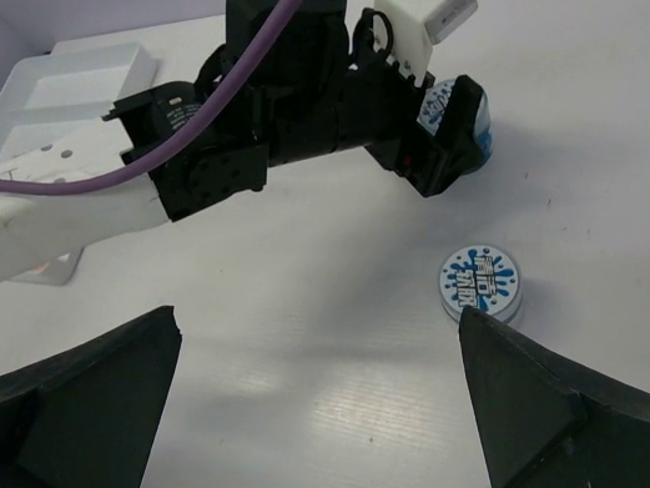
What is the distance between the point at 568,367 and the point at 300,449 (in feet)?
1.24

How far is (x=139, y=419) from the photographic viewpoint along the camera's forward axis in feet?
0.39

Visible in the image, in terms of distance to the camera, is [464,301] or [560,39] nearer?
[464,301]

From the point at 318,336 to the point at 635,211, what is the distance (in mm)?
305

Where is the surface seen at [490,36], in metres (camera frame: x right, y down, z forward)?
(0.189, -0.235, 0.555)

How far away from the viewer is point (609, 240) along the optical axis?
1.358 feet

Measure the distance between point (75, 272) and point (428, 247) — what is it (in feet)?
1.46

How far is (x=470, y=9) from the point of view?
0.32m

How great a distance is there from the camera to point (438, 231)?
474 millimetres

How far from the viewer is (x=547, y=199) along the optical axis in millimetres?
450

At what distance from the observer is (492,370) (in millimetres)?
115

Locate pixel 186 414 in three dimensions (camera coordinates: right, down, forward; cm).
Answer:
(-13.8, 17.0, 48.4)

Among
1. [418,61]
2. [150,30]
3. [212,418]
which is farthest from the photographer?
[150,30]

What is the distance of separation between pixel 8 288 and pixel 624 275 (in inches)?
28.39

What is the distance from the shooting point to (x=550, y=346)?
39.4 cm

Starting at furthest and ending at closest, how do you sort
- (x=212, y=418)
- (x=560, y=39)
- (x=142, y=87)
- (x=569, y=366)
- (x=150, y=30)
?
(x=150, y=30) > (x=142, y=87) > (x=560, y=39) > (x=212, y=418) > (x=569, y=366)

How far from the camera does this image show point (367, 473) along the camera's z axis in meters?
0.40

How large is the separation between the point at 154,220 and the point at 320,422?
0.24 meters

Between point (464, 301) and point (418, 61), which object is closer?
point (418, 61)

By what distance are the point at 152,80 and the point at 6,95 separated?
10.52 inches

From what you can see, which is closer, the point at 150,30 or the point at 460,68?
the point at 460,68

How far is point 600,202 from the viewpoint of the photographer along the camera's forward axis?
1.413 ft

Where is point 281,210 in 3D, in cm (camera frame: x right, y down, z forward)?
(-4.9, -3.7, 55.2)
